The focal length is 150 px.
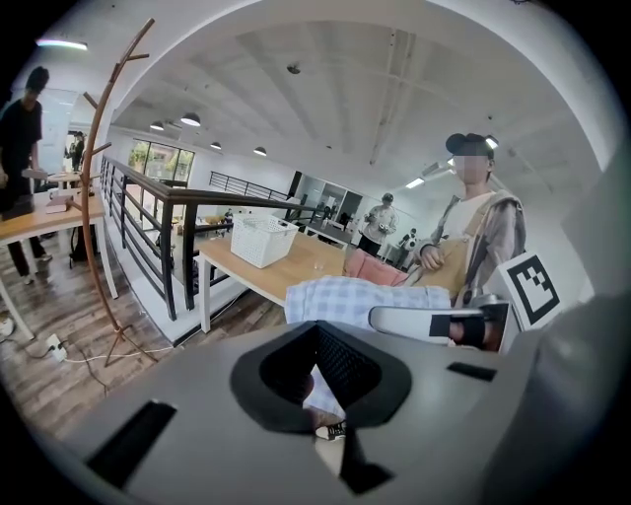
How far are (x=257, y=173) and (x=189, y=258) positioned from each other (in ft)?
21.377

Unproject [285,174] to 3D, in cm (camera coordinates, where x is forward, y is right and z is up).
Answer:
(607.8, -130.5, 332.4)

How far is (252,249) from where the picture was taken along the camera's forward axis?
69.1cm

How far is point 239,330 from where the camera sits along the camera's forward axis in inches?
42.71

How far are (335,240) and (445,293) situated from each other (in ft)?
7.337

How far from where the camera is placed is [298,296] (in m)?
0.199

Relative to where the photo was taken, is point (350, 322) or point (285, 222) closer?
point (350, 322)

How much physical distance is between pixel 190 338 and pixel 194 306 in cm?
26.1

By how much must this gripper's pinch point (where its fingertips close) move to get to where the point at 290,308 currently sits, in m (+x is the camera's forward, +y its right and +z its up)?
(0.086, -0.042, -0.028)

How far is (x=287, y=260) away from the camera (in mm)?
922

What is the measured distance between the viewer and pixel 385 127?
2.656m

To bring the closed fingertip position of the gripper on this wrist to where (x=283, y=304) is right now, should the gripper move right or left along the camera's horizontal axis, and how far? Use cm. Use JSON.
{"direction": "left", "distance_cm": 14.5}

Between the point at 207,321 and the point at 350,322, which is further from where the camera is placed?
the point at 207,321

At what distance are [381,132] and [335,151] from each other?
8.049ft

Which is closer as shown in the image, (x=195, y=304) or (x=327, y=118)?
(x=195, y=304)

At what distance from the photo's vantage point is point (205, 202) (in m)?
0.744

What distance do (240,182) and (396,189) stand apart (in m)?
6.684

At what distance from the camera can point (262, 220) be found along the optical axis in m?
0.937

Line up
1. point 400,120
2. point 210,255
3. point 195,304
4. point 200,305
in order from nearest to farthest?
point 210,255
point 200,305
point 195,304
point 400,120

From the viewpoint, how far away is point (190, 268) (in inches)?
31.88

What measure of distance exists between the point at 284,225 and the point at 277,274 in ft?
1.230

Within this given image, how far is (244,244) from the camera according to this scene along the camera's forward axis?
2.293 feet

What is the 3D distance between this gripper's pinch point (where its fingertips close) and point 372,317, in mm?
58

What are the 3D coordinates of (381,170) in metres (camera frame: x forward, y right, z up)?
(5.054, 2.535, 3.054)

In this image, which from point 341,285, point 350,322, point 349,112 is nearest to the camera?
point 350,322

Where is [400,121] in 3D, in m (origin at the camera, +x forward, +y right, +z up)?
(2.343, 1.841, 2.749)

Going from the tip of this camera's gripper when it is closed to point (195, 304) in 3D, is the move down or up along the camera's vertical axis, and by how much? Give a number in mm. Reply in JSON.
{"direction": "down", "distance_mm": 396}
